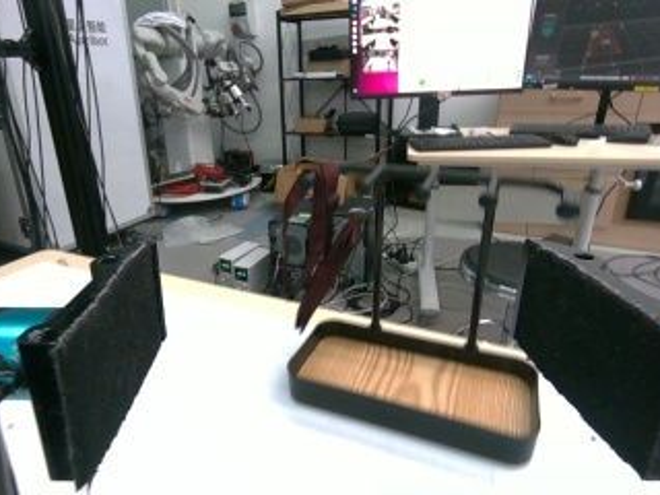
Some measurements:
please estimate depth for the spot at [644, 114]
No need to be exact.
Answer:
7 ft
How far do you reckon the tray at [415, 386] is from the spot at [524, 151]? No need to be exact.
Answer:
4 ft
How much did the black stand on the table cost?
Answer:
Can't tell from the photo
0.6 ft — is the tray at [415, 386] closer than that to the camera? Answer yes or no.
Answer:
no
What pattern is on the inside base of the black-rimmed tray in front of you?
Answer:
Wood grain
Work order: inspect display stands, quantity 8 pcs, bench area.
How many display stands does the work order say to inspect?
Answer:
8 pcs
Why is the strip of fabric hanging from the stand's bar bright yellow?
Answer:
It isn't yellow; the hanging fabric is dark red.
